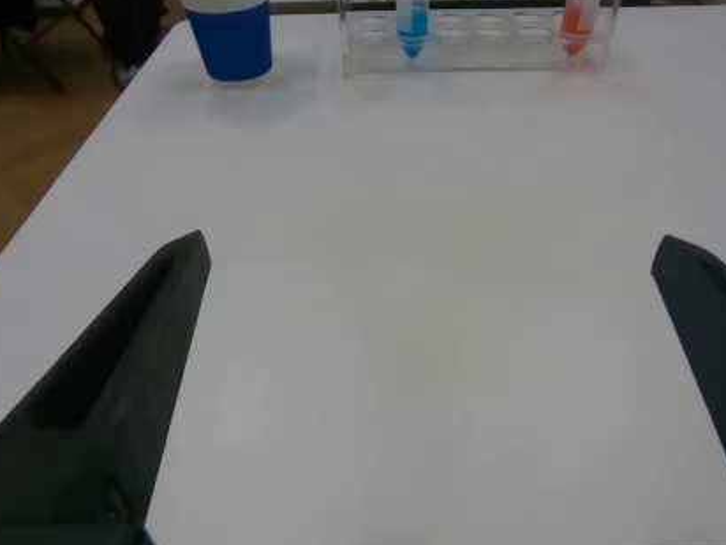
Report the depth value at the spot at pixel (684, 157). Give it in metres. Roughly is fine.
0.40 metres
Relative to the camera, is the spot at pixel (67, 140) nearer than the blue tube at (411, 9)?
No
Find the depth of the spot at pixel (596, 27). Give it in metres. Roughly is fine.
0.50 metres
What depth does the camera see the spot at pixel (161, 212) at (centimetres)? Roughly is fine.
38 centimetres
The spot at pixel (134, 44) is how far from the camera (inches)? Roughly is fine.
86 inches
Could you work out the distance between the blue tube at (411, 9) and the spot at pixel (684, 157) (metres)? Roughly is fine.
0.25 metres
